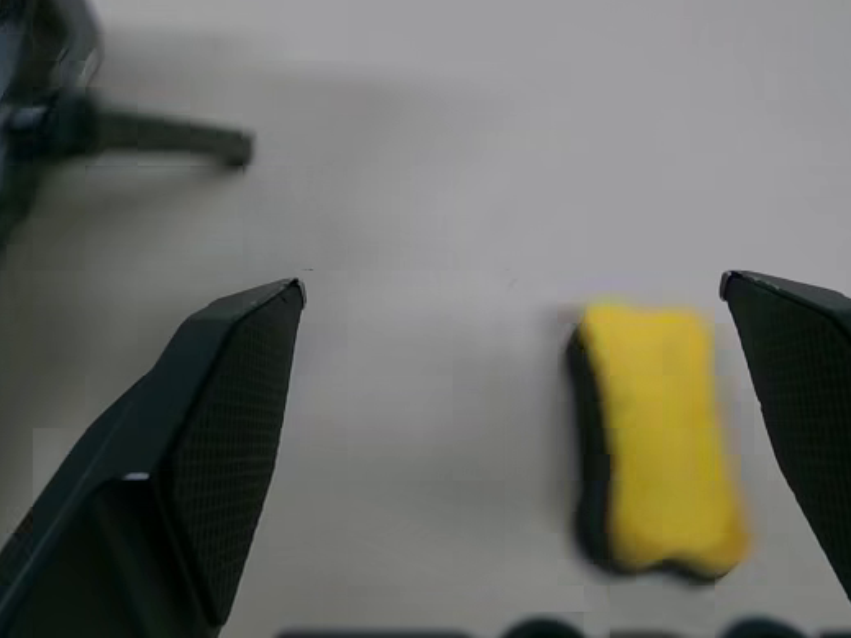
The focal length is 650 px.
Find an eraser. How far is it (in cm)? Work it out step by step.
Location: (656, 440)
Endpoints: (650, 308), (663, 572)
Size in the image = sqrt((663 - 650)**2 + (572 - 308)**2) = 264 px
Real size ~ 7.0 cm
Depth = focal length * real size / size in the image = 650 * 7.0 / 264 = 17.2 cm
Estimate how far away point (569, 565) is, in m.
0.161
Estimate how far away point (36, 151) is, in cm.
12.5
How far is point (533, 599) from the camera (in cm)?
15.4
